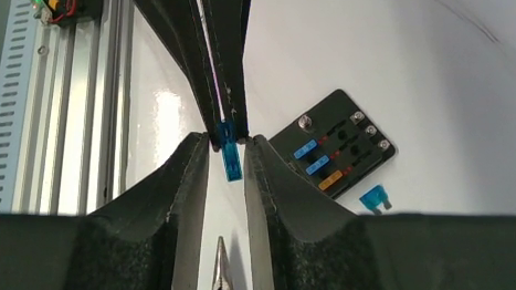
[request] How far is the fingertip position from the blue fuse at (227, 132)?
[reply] 0.5 centimeters
